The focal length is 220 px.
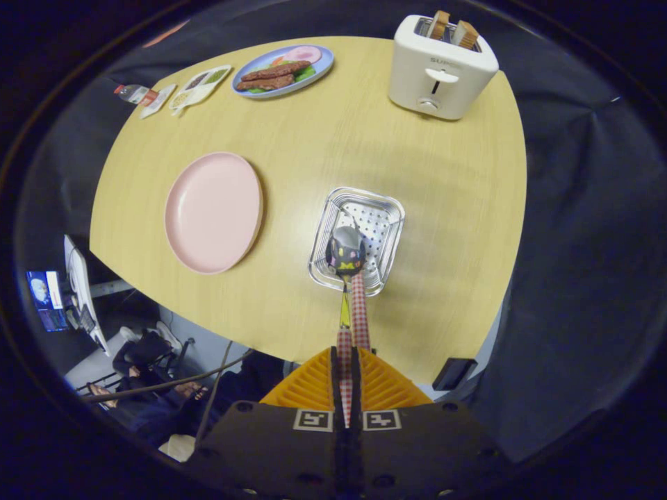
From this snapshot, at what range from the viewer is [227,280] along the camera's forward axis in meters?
0.336

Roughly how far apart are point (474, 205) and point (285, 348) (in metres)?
0.398

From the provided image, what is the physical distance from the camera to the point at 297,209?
317mm

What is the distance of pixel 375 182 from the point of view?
301 mm

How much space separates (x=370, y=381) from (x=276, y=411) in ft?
0.179

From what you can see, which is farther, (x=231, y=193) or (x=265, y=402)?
(x=231, y=193)

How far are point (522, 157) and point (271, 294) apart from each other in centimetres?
51.6

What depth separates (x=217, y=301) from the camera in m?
0.342

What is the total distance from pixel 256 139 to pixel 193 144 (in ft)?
0.516

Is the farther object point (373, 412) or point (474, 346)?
point (474, 346)

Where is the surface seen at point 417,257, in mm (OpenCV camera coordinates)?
(117, 11, 298)

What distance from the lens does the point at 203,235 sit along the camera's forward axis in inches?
13.16

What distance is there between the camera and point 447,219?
289 millimetres

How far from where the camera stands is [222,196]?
0.324 m

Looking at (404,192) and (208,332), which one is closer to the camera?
(404,192)

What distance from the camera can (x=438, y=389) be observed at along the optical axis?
0.941 ft

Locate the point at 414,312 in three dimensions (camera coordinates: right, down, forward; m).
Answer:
(0.118, 0.106, 0.302)

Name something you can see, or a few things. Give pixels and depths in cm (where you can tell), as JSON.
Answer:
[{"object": "pink plate", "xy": [212, 212], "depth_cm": 33.0}, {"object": "wire cutlery holder", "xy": [381, 208]}, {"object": "bottle", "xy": [134, 94]}, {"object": "small divided tray", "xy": [199, 87]}, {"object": "white toaster", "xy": [441, 69]}, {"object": "spoon", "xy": [345, 251], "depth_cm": 18.7}]
